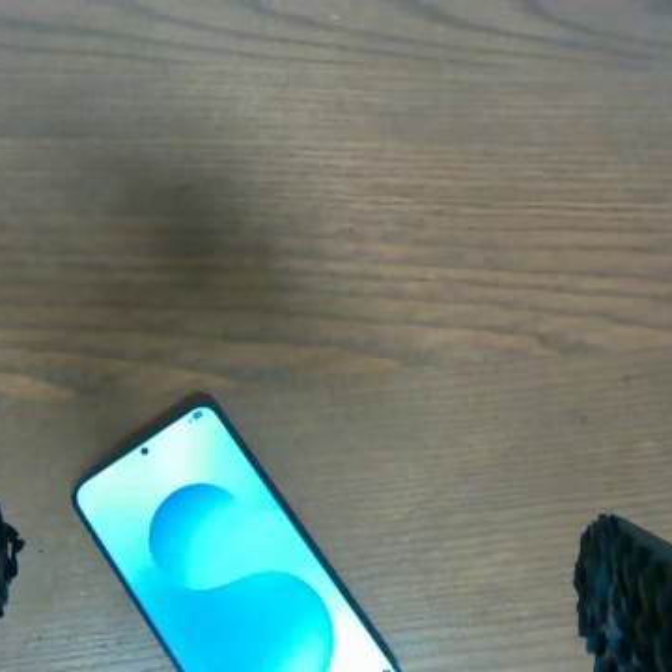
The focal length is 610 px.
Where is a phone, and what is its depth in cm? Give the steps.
Location: (238, 590)
Edges: (154, 631), (300, 528)
Apparent size = √((300 − 154)² + (631 − 528)²) = 179 px
True size ≈ 7.4 cm
Distance from the camera = focal length × true size / apparent size = 610 × 7.4 / 179 = 25.2 cm
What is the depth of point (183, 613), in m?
0.255
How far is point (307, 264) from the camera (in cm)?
32.1
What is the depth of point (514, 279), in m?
0.338
